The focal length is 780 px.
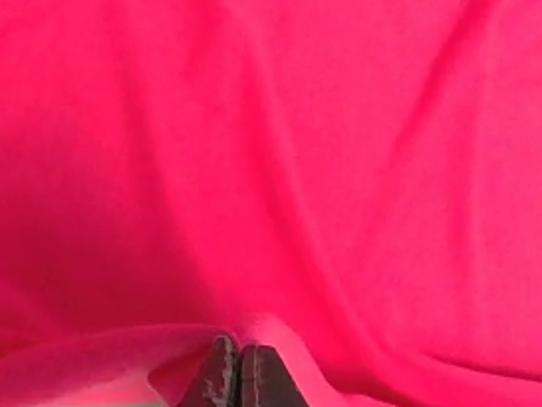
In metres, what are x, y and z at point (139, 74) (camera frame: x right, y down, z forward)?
(-0.047, -0.046, 0.283)

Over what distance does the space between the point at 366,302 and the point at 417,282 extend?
3.4cm

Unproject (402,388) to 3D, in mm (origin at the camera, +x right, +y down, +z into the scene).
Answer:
(62, 88, 365)

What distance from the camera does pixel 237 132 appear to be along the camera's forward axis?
31.0 centimetres

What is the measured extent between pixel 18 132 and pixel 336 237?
14.3cm

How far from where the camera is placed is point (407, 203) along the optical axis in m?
0.366

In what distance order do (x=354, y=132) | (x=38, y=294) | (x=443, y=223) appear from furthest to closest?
(x=443, y=223)
(x=354, y=132)
(x=38, y=294)

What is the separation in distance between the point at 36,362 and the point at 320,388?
132mm

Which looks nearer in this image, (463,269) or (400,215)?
(400,215)

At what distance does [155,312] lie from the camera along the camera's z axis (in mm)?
293

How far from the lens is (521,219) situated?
0.417m

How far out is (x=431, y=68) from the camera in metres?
0.371

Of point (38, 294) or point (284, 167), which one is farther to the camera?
point (284, 167)

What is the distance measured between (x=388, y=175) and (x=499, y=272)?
9.6 cm

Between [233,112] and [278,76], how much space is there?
0.089ft

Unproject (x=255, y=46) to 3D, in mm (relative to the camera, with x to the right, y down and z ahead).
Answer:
(-6, -61, 311)

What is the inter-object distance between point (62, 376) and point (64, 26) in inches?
4.64

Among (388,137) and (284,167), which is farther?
(388,137)

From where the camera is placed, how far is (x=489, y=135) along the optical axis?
0.398m

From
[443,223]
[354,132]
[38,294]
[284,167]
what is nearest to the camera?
[38,294]

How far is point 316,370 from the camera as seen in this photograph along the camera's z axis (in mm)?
337

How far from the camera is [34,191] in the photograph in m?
0.266

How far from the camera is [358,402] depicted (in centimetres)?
34.9
